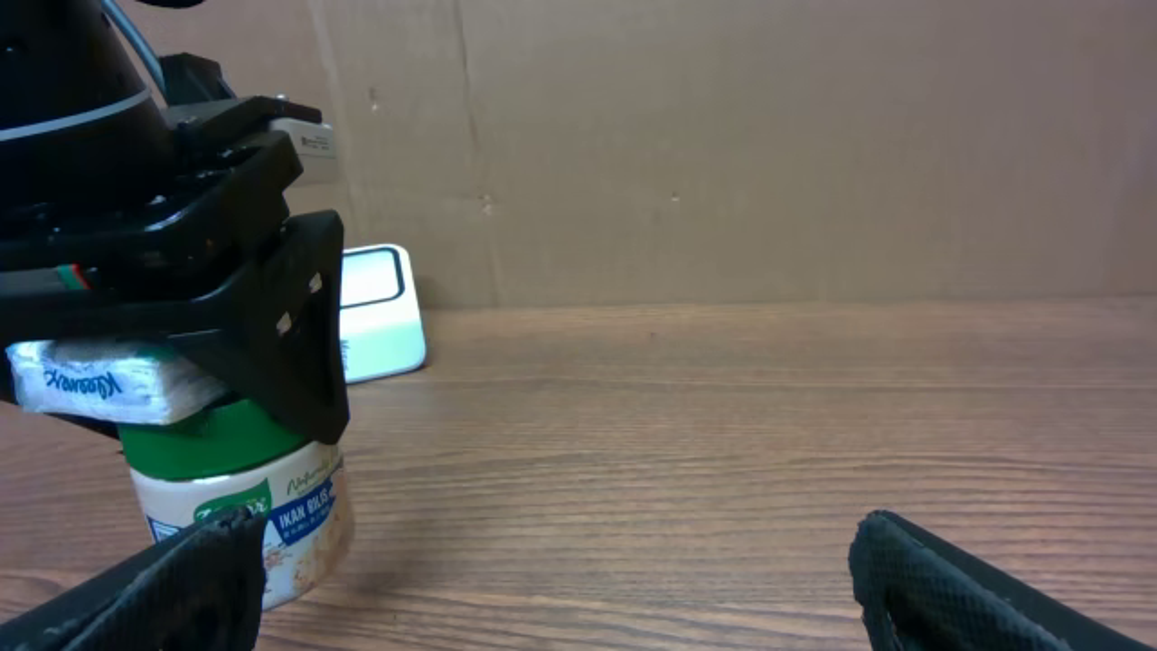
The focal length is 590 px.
[INFO] the jar lid len: 0.048 m
